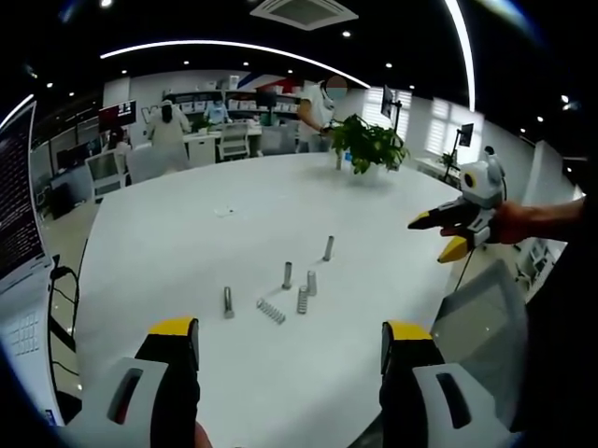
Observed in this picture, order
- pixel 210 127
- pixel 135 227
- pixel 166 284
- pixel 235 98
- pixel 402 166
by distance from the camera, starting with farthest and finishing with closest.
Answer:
pixel 235 98 → pixel 210 127 → pixel 402 166 → pixel 135 227 → pixel 166 284

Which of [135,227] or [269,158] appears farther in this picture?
[269,158]

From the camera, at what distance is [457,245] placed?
0.686 feet

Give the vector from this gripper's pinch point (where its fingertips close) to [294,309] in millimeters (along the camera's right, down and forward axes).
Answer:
(-4, 67, 194)

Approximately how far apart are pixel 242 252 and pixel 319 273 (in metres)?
0.169

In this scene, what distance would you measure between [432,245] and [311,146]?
131.3 cm

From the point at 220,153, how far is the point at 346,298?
9.798 ft

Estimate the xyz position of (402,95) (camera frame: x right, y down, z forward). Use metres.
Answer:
(3.180, -4.082, 4.144)

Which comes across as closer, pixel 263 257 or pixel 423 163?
pixel 263 257

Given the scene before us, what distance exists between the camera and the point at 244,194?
679 mm

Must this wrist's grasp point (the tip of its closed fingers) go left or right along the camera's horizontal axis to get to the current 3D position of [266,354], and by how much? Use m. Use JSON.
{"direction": "left", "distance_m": 0.043}

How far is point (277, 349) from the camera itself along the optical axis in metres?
0.246

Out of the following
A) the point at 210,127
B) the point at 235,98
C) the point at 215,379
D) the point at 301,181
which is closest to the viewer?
the point at 215,379

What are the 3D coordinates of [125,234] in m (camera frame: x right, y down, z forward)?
(-0.486, 0.004, 0.415)

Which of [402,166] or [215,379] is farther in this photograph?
[402,166]

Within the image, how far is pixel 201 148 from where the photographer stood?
2479 mm

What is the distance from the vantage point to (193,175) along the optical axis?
0.844 metres

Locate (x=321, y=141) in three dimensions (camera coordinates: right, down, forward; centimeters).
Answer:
(22.8, -77.7, 152.9)

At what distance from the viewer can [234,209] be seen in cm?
58.0

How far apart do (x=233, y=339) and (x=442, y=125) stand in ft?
20.031

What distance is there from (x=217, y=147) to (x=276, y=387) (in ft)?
10.266

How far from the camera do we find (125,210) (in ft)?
1.733

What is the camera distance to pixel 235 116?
4746 mm

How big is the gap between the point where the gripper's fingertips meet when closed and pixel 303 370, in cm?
16.5

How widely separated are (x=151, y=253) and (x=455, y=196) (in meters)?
1.763

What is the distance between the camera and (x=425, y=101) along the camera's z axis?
12.161ft

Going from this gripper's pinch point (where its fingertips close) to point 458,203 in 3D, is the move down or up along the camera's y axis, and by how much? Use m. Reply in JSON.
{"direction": "up", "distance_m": 0.112}
